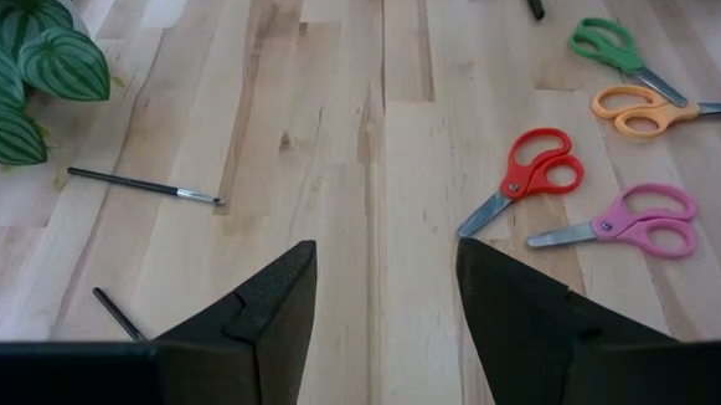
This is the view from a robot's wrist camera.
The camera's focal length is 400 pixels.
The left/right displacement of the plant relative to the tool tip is 268 mm left.
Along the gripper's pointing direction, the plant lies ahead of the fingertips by 228 mm.
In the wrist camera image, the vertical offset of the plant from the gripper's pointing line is 51 mm up.
